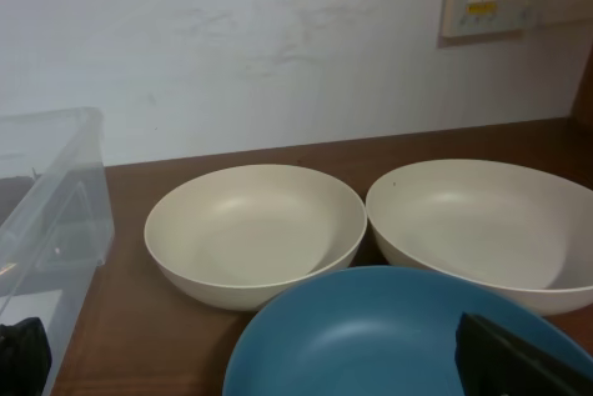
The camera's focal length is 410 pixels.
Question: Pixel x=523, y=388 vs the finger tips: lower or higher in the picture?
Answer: lower

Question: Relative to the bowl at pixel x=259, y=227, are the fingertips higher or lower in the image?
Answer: lower

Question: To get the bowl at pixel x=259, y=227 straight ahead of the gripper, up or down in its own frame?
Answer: down

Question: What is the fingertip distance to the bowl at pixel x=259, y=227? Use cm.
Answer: 34.4

